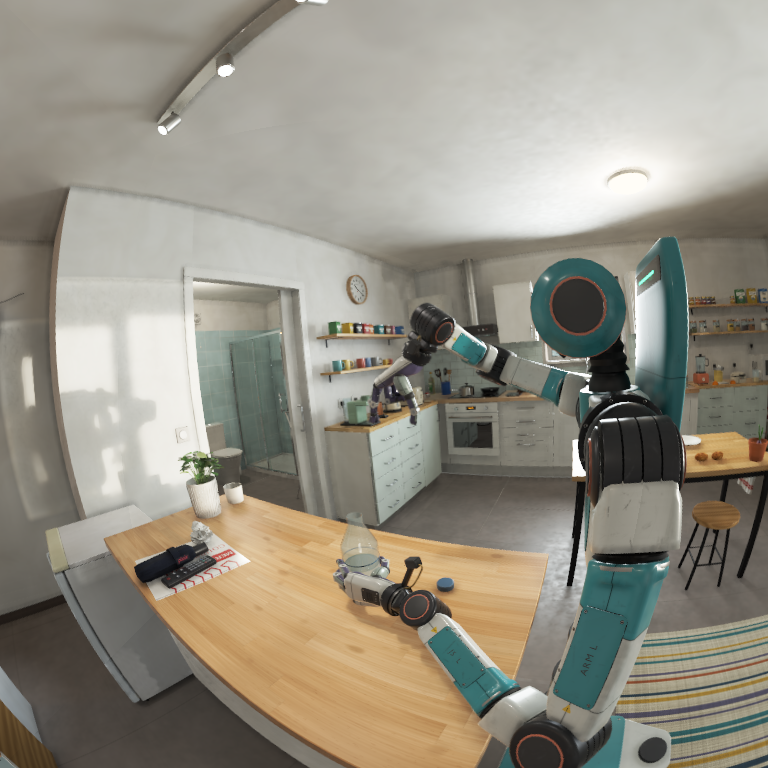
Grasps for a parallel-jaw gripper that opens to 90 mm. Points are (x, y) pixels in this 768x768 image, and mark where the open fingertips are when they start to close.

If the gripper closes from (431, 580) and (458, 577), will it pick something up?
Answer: No

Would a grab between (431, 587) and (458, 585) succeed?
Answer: Yes

